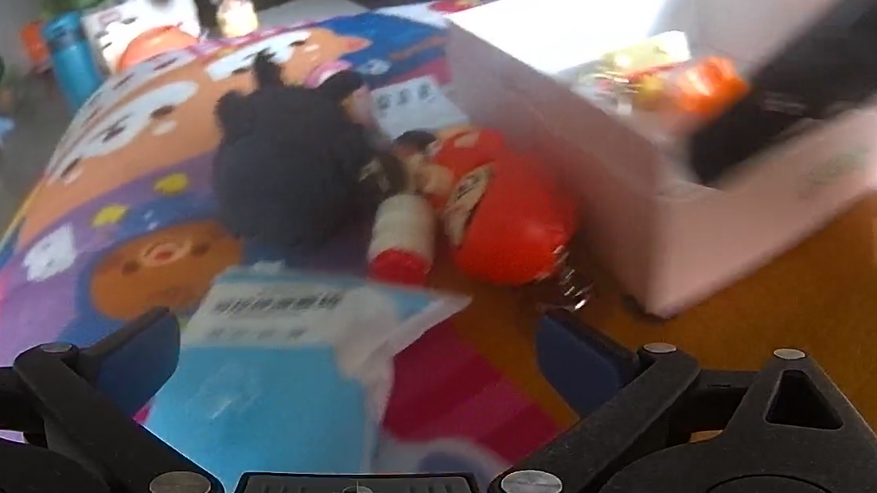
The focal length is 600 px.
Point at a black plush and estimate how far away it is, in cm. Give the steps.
Pixel: (297, 170)
Endpoints: (213, 184), (353, 121)
Size in the image = √((353 - 213)² + (184 - 121)²) = 154 px
True size ≈ 7.1 cm
Depth = focal length · true size / size in the image = 600 · 7.1 / 154 = 27.7 cm
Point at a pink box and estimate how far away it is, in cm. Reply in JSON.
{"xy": [672, 238], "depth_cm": 17.2}
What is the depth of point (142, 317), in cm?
12.2
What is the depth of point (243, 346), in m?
0.170
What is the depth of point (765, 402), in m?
0.067
